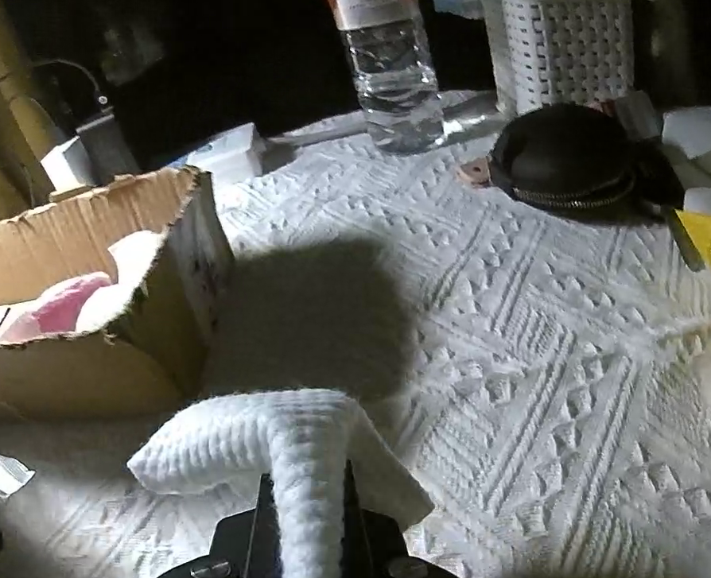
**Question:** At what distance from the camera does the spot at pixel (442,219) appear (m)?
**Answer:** I'd estimate 0.29 m.

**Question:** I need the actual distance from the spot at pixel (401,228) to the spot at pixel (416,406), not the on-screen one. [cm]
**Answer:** Close to 13 cm.

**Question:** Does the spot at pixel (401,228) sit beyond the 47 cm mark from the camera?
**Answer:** No

